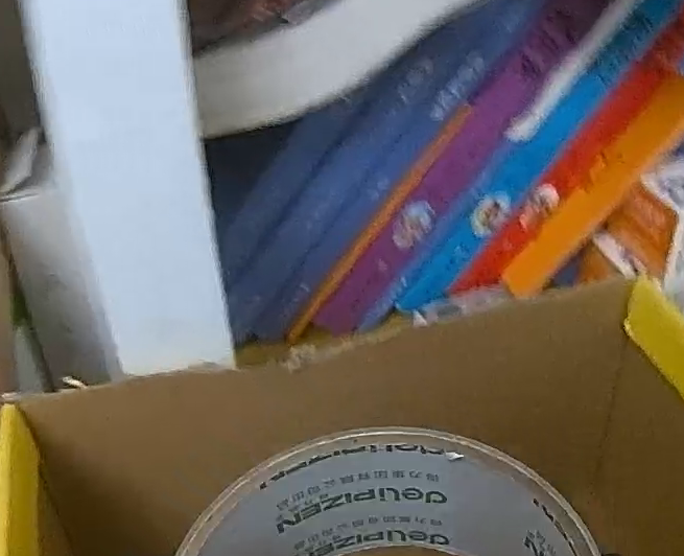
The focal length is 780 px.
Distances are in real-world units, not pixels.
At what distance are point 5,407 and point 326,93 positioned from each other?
152mm

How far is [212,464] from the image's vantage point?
271 mm

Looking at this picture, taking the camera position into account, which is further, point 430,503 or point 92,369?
point 92,369

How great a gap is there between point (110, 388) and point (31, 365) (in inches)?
3.68

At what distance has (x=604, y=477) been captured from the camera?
329mm

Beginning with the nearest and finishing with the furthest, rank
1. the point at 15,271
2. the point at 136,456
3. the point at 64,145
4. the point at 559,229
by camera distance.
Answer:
the point at 64,145, the point at 136,456, the point at 15,271, the point at 559,229

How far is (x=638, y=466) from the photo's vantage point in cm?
29.7

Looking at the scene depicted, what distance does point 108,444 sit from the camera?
254 millimetres

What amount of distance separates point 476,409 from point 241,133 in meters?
0.152

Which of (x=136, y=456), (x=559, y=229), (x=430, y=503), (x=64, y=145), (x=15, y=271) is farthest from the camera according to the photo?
(x=559, y=229)

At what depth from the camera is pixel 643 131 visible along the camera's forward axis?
354 mm

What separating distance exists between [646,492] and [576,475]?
4.5 cm

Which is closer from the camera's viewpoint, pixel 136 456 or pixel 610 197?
pixel 136 456

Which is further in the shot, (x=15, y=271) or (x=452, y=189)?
(x=452, y=189)

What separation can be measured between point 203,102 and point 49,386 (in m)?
0.167

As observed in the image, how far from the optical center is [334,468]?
0.153 m

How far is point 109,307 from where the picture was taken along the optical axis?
24.2 cm

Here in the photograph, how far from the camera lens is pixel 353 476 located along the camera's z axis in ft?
0.507

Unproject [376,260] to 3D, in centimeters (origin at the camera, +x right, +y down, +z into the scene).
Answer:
(1.6, -0.8, 36.7)

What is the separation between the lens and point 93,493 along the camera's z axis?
0.262 meters

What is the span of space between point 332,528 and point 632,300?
0.173 metres

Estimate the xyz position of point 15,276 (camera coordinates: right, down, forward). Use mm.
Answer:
(-138, -4, 310)

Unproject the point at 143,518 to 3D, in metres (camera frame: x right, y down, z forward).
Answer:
(-0.075, 0.088, 0.274)
